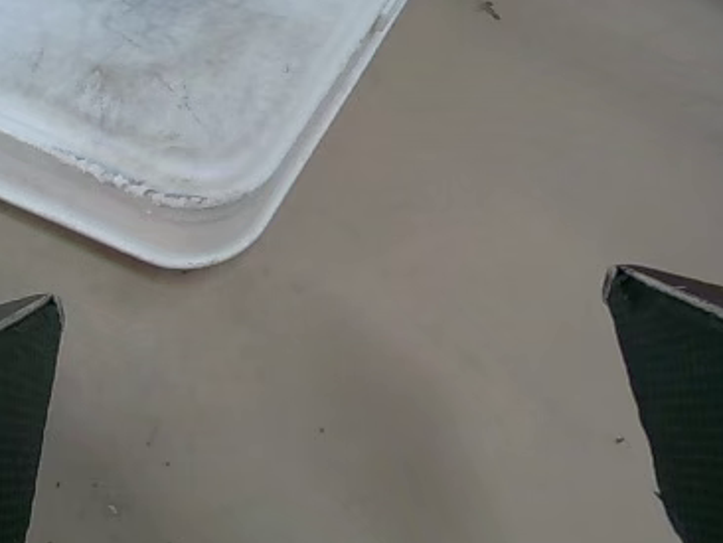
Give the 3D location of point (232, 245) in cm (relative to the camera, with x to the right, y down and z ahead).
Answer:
(-2.6, -0.5, 15.6)

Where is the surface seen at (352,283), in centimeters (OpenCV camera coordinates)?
(-0.2, 0.2, 16.3)

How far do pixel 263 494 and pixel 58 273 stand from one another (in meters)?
0.06

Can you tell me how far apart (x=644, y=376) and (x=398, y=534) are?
0.06m

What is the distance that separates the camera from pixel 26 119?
135mm

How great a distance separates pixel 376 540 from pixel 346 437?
1.9 centimetres

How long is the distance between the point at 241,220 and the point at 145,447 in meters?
0.05

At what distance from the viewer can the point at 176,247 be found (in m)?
0.15

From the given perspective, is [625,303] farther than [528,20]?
No

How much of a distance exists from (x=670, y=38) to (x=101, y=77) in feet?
0.60

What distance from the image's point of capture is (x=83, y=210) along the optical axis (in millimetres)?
145

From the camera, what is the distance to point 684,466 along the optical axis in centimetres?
8.7

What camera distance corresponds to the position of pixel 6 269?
0.14 metres

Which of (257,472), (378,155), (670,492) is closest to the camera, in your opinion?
(670,492)

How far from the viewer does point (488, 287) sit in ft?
0.56

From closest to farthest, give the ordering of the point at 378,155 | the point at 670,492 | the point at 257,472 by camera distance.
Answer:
the point at 670,492
the point at 257,472
the point at 378,155

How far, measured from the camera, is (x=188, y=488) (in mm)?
129

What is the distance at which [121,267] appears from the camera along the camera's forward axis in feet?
0.49

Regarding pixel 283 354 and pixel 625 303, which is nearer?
pixel 625 303

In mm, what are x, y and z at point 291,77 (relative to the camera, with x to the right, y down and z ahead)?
(-14, -39, 157)

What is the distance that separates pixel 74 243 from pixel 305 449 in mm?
62

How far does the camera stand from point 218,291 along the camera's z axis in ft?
0.51
